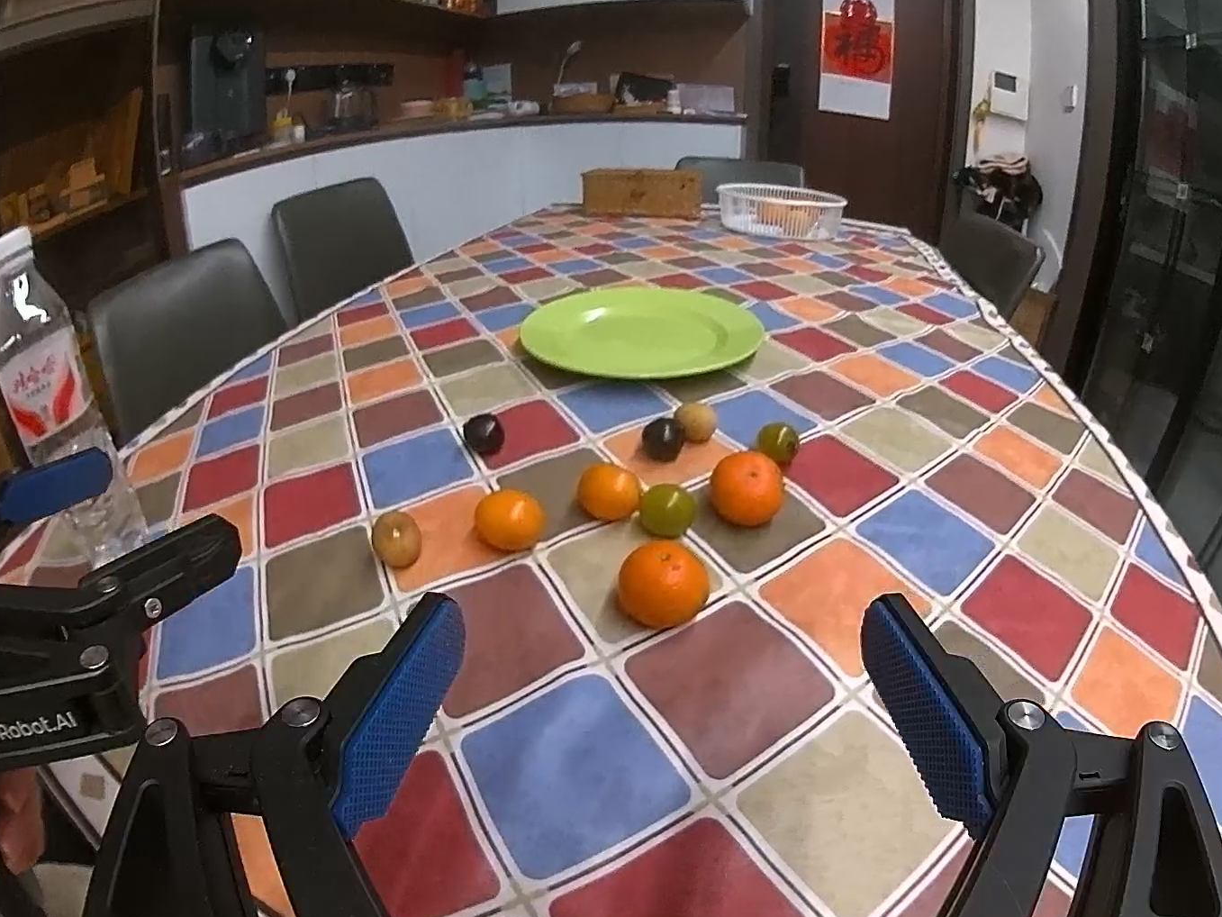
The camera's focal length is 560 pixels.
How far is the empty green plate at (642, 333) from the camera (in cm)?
50.3
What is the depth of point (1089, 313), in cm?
154.9
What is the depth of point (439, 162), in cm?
150.7
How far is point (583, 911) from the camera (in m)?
0.13
